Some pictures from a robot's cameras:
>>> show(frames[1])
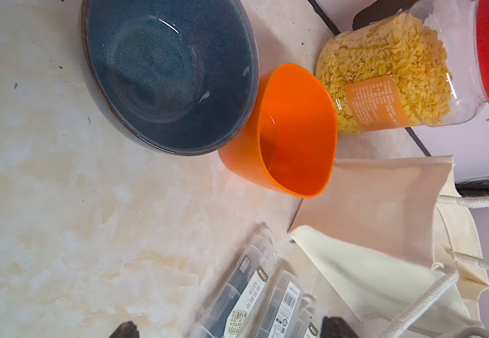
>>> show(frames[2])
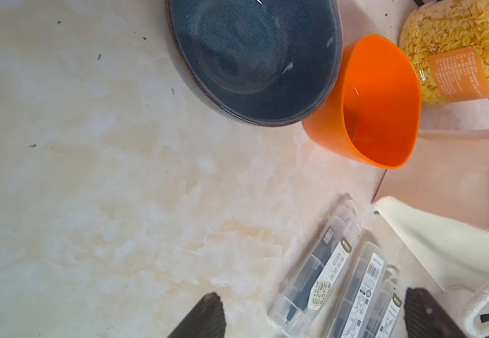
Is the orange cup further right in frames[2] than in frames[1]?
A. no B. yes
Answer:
B.
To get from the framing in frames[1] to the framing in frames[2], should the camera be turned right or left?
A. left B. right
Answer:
A.
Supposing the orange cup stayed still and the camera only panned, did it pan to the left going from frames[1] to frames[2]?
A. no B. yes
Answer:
B.
